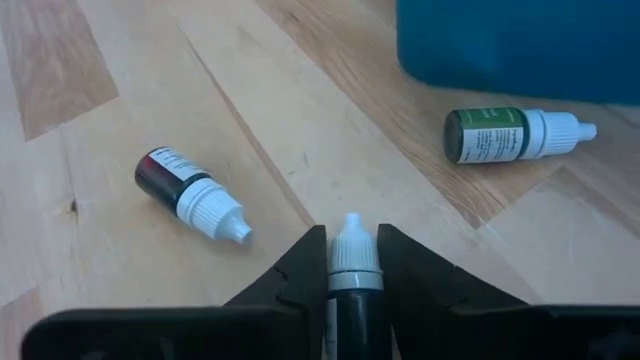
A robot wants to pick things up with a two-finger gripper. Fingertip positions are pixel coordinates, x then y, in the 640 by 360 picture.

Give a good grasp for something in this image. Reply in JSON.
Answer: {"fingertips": [[164, 250], [240, 162]]}

